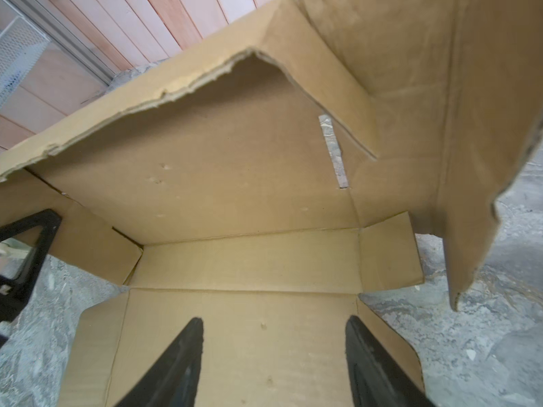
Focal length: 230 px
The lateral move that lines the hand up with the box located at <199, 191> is 6.0 cm left.
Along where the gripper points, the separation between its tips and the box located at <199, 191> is 11.4 cm.
